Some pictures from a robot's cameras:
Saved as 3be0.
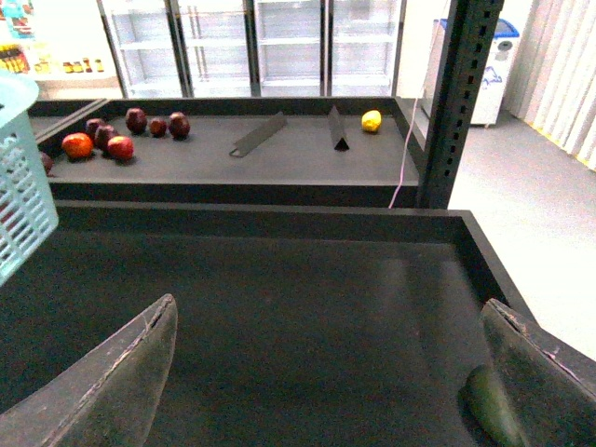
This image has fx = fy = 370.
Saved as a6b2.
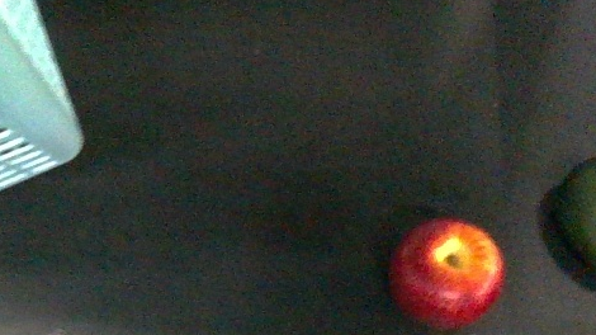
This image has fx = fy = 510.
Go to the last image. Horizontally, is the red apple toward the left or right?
right
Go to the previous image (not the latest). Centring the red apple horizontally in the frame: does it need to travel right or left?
right
